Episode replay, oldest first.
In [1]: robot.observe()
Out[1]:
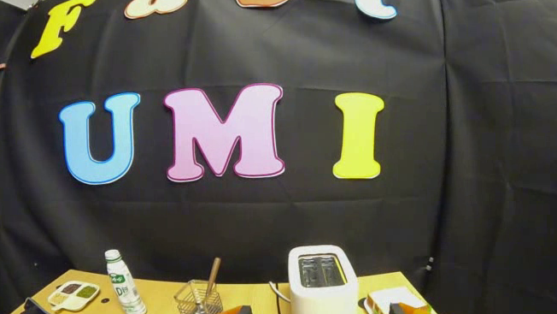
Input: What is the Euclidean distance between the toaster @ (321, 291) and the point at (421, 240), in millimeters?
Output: 684mm
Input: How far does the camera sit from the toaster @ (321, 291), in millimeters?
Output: 417mm
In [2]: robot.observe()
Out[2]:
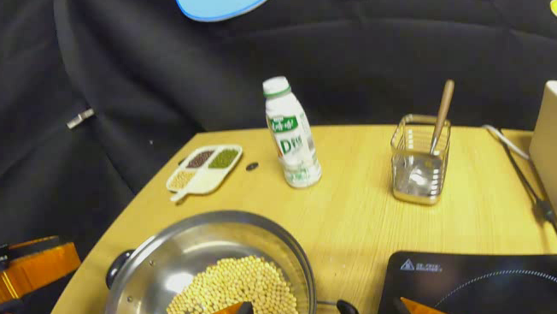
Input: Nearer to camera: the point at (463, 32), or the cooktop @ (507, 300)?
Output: the cooktop @ (507, 300)
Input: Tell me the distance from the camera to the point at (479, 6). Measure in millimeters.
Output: 395mm
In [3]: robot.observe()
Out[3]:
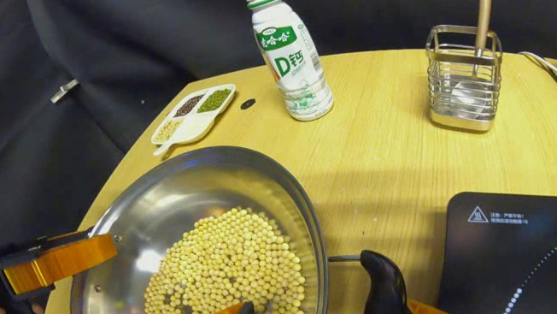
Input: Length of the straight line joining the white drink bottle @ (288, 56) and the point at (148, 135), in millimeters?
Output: 410mm
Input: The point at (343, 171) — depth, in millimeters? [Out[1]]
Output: 871mm
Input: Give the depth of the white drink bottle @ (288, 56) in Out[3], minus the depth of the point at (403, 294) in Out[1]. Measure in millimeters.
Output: -186mm
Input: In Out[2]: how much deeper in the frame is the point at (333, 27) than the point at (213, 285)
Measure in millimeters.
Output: 248mm
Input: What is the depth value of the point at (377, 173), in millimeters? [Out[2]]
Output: 459mm
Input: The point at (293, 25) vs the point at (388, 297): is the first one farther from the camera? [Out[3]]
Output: yes
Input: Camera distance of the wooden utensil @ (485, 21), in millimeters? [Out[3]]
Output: 217mm
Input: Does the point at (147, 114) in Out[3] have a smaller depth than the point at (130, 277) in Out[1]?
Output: no
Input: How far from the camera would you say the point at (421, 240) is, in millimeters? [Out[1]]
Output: 900mm
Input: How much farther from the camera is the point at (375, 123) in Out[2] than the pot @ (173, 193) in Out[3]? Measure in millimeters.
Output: 417mm
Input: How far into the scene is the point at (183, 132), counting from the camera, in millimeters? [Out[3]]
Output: 468mm
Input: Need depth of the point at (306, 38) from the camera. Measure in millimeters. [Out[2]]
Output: 608mm
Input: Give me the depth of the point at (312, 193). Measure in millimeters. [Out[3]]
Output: 284mm
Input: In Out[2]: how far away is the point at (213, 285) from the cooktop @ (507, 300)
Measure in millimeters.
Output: 348mm
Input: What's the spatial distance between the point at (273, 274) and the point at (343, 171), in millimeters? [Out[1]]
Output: 465mm
